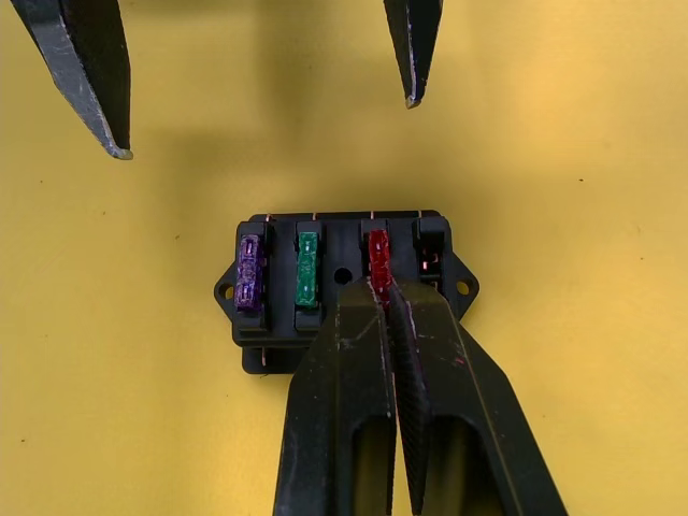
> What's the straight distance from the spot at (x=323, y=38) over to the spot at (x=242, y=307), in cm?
11.1
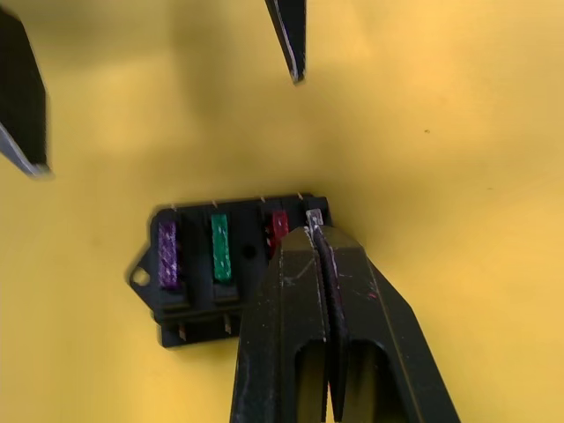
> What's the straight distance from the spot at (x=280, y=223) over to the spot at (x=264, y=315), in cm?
6.0
